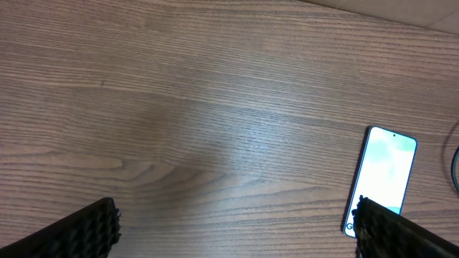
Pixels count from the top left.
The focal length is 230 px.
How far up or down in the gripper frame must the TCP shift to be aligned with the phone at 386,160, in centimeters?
Move 11.0 centimeters down.
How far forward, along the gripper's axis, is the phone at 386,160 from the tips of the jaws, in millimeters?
Roughly 203 millimeters ahead of the tips.
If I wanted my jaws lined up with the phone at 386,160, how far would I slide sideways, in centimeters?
I'd say 22.0 centimeters right.
